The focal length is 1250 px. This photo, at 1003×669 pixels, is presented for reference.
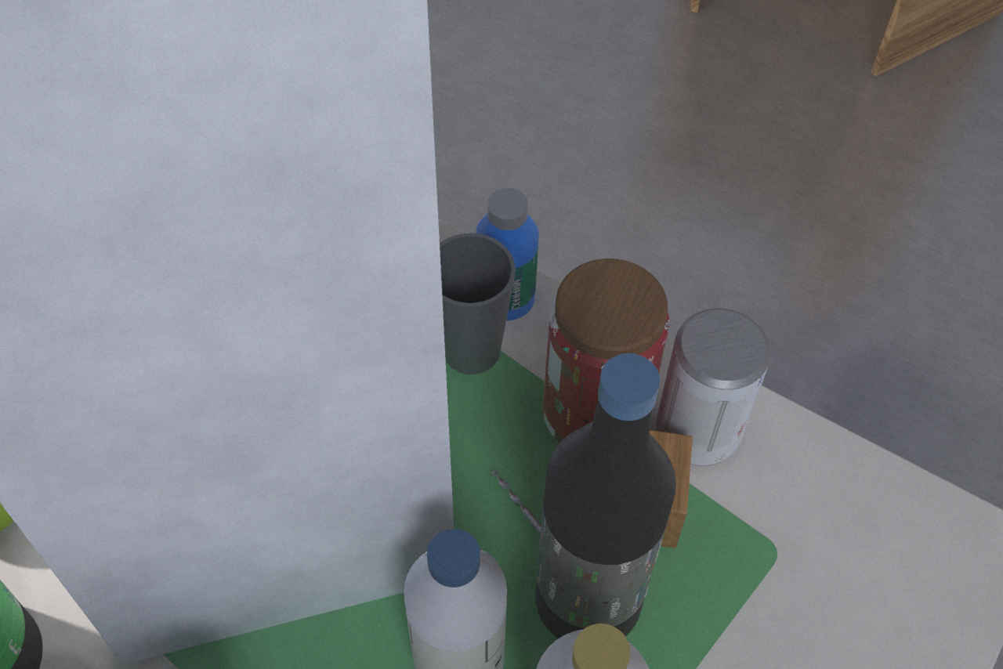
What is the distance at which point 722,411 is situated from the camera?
869 millimetres

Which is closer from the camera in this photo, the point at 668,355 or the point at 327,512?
the point at 327,512

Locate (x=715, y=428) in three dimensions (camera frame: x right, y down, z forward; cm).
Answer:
(15.2, 6.7, 88.9)

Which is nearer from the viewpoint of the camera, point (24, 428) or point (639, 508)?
point (24, 428)

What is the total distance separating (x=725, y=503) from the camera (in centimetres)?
92.6

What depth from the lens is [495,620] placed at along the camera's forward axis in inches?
29.07

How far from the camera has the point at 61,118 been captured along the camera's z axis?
437 millimetres

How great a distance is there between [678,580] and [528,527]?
114 mm

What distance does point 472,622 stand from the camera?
728mm

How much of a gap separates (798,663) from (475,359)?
322 mm

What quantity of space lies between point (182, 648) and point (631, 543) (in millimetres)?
342

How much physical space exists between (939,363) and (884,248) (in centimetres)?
24.8

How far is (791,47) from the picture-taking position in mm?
2505

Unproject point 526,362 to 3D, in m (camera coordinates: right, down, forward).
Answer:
(0.020, 0.022, 0.991)

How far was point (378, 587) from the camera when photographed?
0.863m

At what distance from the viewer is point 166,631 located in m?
0.826

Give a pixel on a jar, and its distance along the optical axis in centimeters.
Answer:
[597, 332], 82.3 centimeters

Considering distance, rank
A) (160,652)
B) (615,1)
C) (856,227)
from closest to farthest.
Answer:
(160,652) → (856,227) → (615,1)
